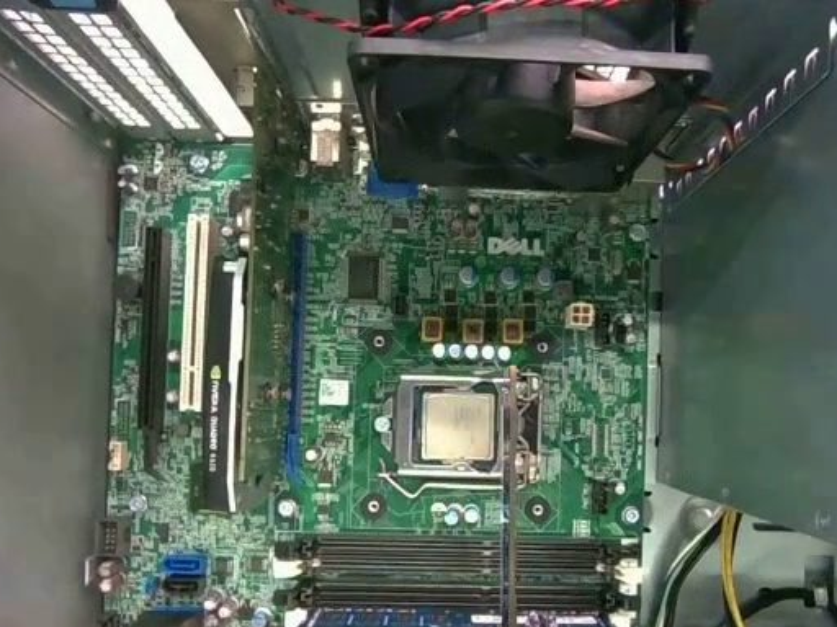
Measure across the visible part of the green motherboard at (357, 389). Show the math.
Physical span ≈ 24.3 cm
Edge pixels: (113, 376), (645, 406)
Span in the image = √((645 - 113)² + (406 - 376)²) = 533 px
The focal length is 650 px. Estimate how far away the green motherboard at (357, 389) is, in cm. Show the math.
Distance from the camera = focal length × physical span / span in the image = 650 × 24.3 / 533 = 29.6 cm
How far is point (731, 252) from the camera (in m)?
0.236
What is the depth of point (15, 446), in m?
0.231
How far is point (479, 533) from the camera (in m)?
0.296
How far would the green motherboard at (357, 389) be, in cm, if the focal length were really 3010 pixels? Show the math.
Distance from the camera = focal length × physical span / span in the image = 3010 × 24.3 / 533 = 137.2 cm
